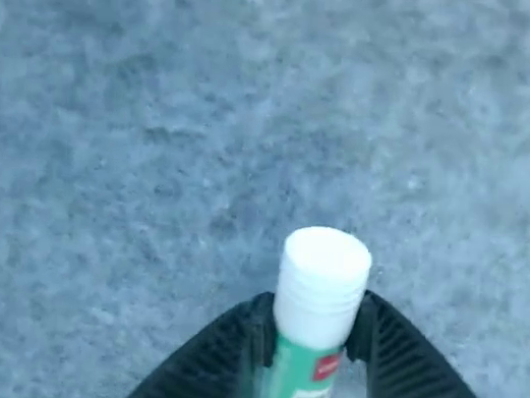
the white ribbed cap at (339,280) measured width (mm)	21
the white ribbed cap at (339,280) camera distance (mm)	108
